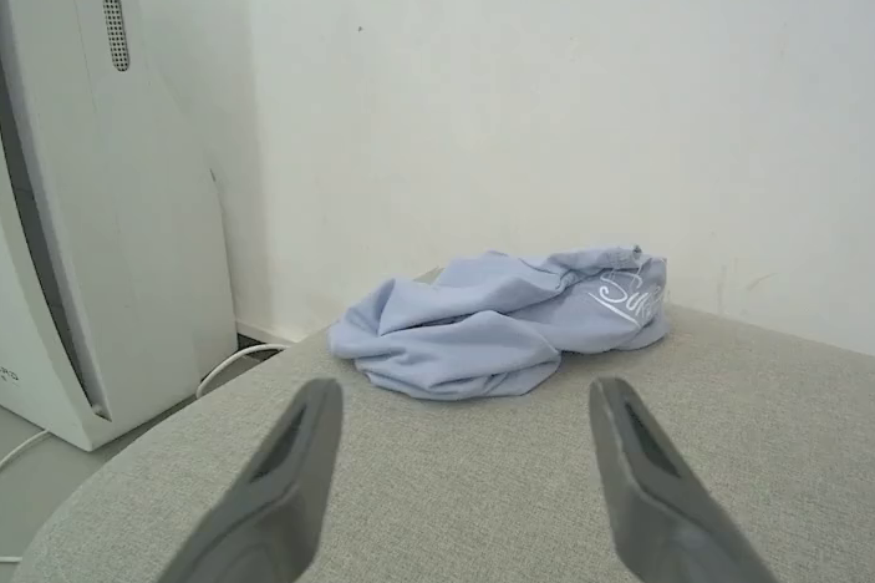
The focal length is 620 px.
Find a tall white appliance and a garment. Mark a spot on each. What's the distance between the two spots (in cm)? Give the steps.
Tall white appliance: pixel (45, 199), depth ≈ 72.5 cm
Garment: pixel (459, 336), depth ≈ 38.6 cm
Difference across the image ≈ 52.9 cm
Depth difference = 72.5 - 38.6 = 33.9 cm
Total distance = sqrt(difference across the image^2 + depth difference^2) = sqrt(52.9^2 + 33.9^2) = 62.8 cm
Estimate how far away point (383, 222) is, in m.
0.926
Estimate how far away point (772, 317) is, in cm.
70.8
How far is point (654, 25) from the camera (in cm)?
65.7
